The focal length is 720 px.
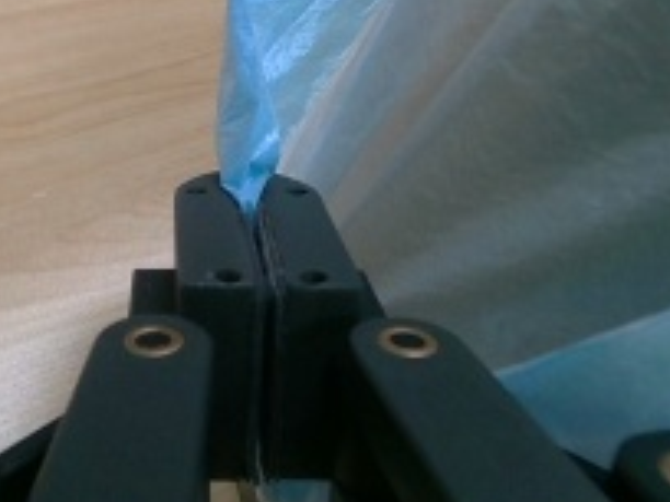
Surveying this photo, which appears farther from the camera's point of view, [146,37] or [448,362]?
[146,37]

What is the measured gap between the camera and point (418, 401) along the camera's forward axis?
0.229 feet

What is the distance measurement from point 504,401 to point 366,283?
2.6 cm

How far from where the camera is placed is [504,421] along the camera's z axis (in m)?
0.068

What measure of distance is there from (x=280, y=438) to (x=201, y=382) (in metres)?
0.023

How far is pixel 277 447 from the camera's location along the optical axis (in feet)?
0.293

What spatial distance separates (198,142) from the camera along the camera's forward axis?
27.9cm

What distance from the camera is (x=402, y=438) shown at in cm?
6.6

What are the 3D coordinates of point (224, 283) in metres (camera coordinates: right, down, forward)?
(-0.013, 0.004, 0.084)

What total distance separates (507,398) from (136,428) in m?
0.035

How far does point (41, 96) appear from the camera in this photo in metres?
0.251

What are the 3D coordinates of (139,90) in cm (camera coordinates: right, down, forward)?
(-7.9, -6.5, 27.8)

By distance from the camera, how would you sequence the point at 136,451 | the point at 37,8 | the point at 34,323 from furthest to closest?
the point at 37,8, the point at 34,323, the point at 136,451

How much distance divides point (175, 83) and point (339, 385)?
0.234 m

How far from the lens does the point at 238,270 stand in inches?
3.47

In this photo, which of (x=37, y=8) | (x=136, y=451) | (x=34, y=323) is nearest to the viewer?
(x=136, y=451)

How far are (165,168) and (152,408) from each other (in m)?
0.209

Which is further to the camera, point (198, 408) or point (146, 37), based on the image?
point (146, 37)

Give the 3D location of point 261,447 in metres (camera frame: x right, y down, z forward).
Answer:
(-0.010, 0.025, 0.092)

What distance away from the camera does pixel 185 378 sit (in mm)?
69

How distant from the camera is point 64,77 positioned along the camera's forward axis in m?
0.261

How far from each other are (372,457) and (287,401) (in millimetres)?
13

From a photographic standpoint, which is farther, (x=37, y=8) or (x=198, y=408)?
(x=37, y=8)
